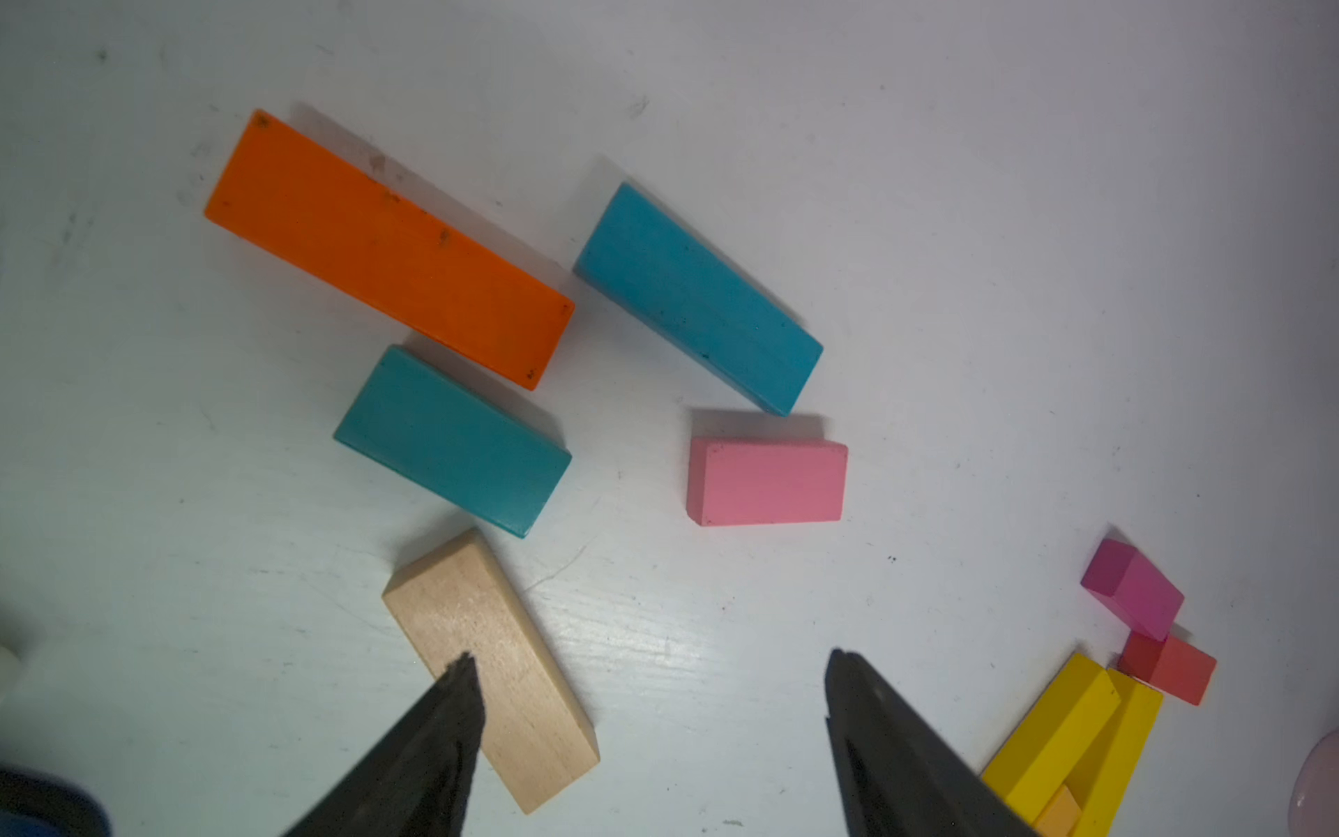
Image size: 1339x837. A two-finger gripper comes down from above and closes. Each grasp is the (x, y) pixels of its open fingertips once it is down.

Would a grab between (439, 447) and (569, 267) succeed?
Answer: No

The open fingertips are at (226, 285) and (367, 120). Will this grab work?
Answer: Yes

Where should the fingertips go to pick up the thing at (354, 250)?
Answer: [[300, 345], [441, 145]]

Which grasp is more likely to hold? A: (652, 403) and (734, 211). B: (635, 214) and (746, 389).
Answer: A

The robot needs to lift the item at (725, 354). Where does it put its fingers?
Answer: [[662, 380], [738, 247]]

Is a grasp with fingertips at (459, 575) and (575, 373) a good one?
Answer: No

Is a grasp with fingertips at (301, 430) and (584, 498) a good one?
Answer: Yes

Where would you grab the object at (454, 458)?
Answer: [[335, 370], [585, 483]]

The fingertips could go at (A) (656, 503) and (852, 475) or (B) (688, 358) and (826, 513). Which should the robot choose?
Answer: A

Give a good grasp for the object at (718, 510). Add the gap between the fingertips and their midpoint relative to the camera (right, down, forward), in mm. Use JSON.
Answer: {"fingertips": [[651, 497], [856, 458]], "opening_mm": 89, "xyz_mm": [38, 23, 182]}

